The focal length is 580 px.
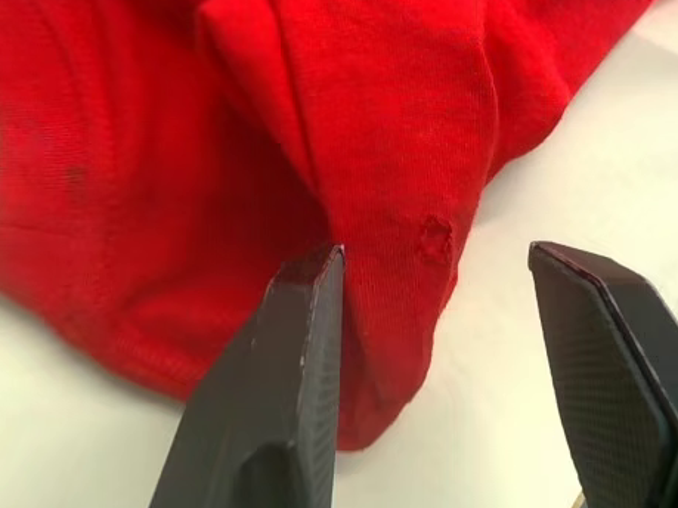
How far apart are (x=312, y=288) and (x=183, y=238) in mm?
55

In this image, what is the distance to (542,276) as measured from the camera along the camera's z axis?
0.297 feet

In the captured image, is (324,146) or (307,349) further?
(324,146)

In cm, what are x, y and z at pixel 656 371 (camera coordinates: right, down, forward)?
(3.4, 1.3, 6.2)

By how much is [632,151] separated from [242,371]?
16.2 centimetres

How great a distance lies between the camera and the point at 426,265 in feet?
0.330

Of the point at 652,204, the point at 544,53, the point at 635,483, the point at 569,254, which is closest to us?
the point at 635,483

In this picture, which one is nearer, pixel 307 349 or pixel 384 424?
pixel 307 349

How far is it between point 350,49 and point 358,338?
52mm

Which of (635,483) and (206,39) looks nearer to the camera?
(635,483)

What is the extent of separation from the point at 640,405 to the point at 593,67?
0.125 meters

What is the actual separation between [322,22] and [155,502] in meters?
0.082

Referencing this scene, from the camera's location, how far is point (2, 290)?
0.121 meters

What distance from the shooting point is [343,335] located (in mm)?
108

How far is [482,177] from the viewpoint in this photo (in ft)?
0.344

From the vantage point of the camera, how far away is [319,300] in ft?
0.251

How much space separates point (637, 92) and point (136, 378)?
0.177 m

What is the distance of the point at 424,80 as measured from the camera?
0.101m

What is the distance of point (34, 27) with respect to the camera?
0.456 ft

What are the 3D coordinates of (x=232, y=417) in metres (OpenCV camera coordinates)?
(-0.011, 0.017, 0.063)

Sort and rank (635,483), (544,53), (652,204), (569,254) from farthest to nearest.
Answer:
(652,204)
(544,53)
(569,254)
(635,483)

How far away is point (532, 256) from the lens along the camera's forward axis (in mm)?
95

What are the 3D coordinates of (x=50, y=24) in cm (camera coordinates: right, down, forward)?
(-6.9, -5.5, 13.9)
